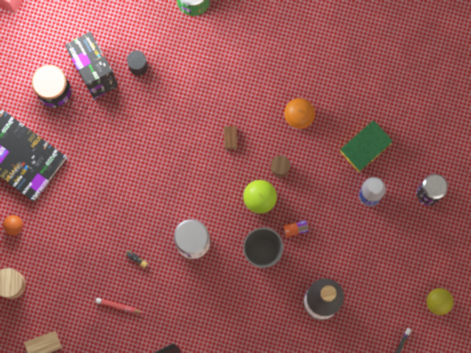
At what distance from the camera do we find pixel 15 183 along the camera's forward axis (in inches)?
138.00

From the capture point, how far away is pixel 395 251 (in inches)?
138.13

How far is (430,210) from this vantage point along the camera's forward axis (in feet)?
11.55

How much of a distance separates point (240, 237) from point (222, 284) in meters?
0.11

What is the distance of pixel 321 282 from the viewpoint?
10.812ft

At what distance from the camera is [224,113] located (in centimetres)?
355.1

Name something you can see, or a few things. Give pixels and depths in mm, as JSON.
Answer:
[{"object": "can", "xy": [432, 189], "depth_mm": 3391}, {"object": "sponge", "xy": [366, 145], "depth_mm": 3514}]

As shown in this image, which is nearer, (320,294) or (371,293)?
(320,294)

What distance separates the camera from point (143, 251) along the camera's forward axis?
3510 millimetres

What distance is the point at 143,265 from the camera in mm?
3493

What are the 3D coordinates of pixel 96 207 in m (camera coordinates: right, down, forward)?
(-0.301, 0.066, 3.524)

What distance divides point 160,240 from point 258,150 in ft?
0.96

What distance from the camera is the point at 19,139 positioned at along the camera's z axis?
3.52 m

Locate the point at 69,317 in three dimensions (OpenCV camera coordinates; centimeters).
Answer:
(-35.7, 30.3, 349.1)

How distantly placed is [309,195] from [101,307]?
51.1 centimetres

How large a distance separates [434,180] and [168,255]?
596 millimetres

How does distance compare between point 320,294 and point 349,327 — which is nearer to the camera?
point 320,294
